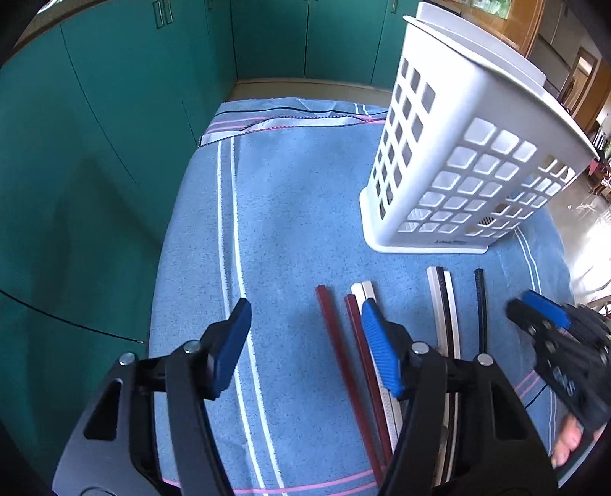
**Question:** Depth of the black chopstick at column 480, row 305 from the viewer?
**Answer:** Estimated at 0.163 meters.

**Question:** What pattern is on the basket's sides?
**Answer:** A grid of rectangular holes

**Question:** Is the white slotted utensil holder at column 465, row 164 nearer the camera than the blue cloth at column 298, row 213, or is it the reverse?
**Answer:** The white slotted utensil holder is closer.

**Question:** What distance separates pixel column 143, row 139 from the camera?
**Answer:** About 0.473 meters.

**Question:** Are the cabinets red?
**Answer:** No, they're green

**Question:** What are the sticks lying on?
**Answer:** A blue cloth

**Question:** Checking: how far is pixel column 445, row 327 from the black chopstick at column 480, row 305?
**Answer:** roughly 0.049 meters

